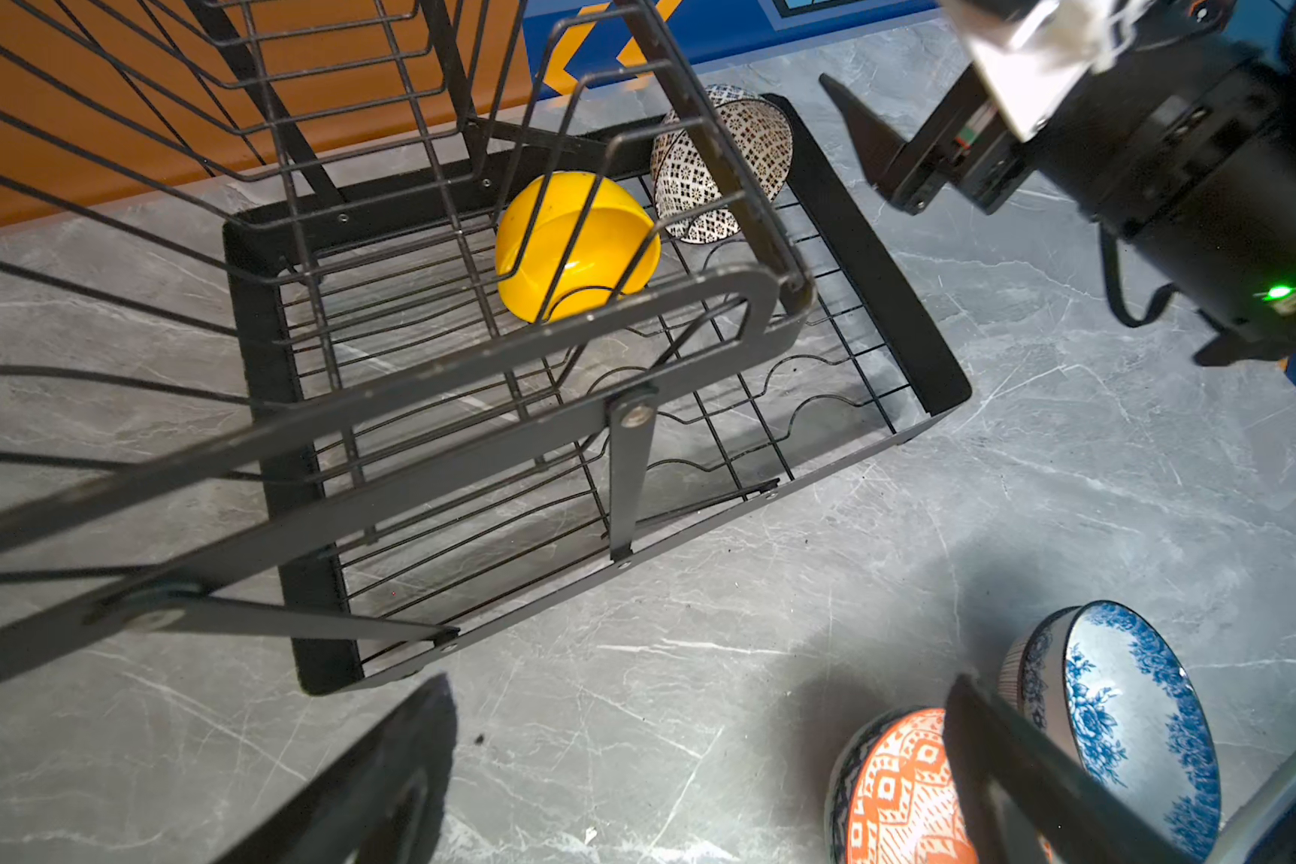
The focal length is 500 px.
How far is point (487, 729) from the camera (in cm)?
29.6
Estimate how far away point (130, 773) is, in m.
0.27
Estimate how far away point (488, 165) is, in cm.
35.3
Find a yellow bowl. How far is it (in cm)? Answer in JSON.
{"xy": [619, 223], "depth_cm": 32.9}
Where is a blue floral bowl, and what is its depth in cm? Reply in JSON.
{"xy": [1094, 677], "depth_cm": 32.4}
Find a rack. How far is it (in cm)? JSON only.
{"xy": [473, 455], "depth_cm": 10.7}
